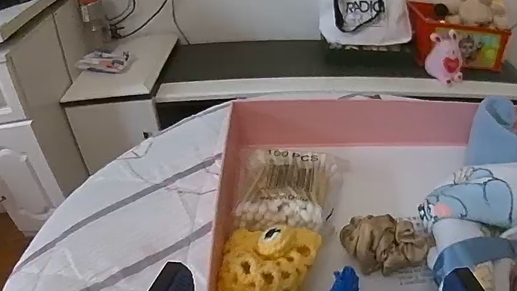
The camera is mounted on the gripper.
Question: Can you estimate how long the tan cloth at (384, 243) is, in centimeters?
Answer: 6.9 cm

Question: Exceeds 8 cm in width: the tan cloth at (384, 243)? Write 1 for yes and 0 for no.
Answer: 0

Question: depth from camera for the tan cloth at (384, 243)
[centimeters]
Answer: 30.1 cm

